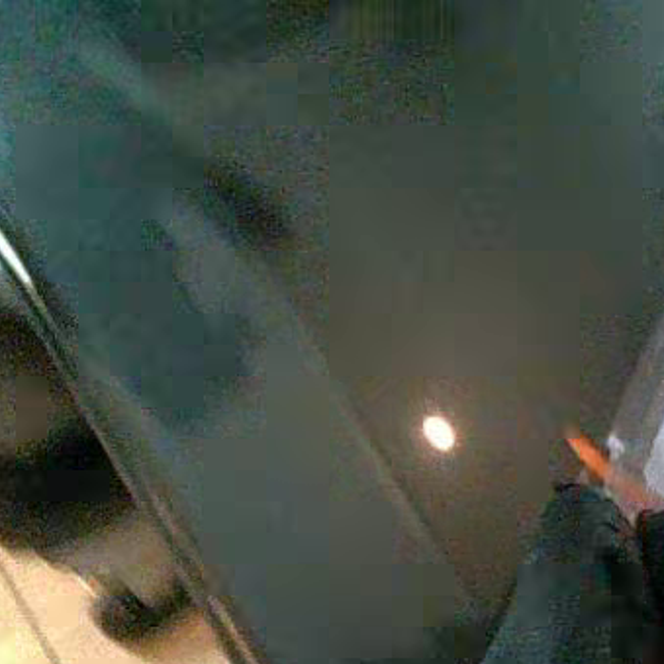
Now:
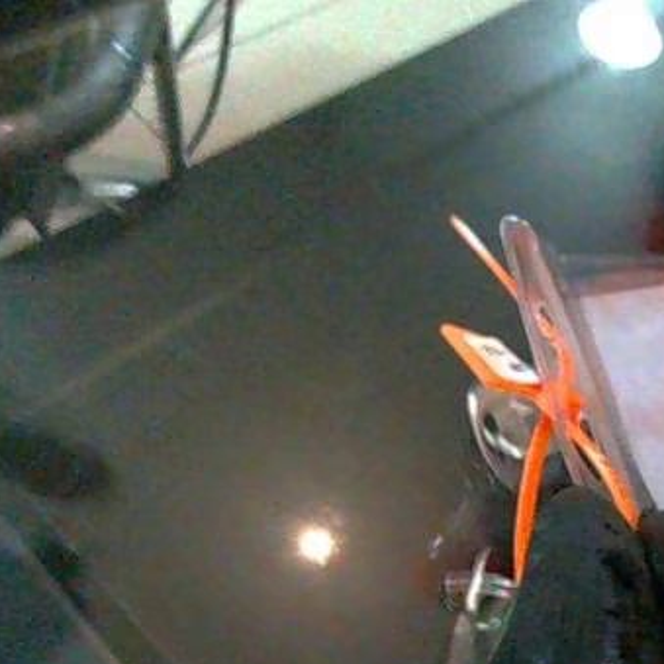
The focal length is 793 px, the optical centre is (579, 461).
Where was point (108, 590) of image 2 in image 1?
[263, 192]
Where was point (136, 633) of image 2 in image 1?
[286, 235]
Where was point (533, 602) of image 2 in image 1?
on the gripper
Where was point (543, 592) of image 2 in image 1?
on the gripper
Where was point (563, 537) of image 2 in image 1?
on the gripper
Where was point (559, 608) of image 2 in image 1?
on the gripper
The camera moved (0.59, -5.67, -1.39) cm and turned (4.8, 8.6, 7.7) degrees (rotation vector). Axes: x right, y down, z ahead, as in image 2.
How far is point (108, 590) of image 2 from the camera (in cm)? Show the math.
Match in image 1: (263, 192)
Lens distortion: small
With the camera's turn undone = (263, 192) rotated by (-4.8, -8.6, -7.7) degrees = (93, 301)
Shift in y = 301 - 590 = -289 px
Pixels from centre = 301 - 461 = -160 px
Depth = (focal length * move down - pixels from centre * move ahead) / shift = (793 * (-5.67) - (-160) * (-1.39)) / (-289) = (-4496.31 - 222.4) / (-289) = -4718.71 / (-289) = 16.3 cm
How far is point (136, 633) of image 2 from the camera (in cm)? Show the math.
Match in image 1: (286, 235)
Lens distortion: small
With the camera's turn undone = (286, 235) rotated by (-4.8, -8.6, -7.7) degrees = (124, 343)
Shift in y = 343 - 633 = -290 px
Pixels from centre = 343 - 461 = -118 px
Depth = (focal length * move down - pixels from centre * move ahead) / shift = (793 * (-5.67) - (-118) * (-1.39)) / (-290) = (-4496.31 - 164.02) / (-290) = -4660.33 / (-290) = 16.1 cm
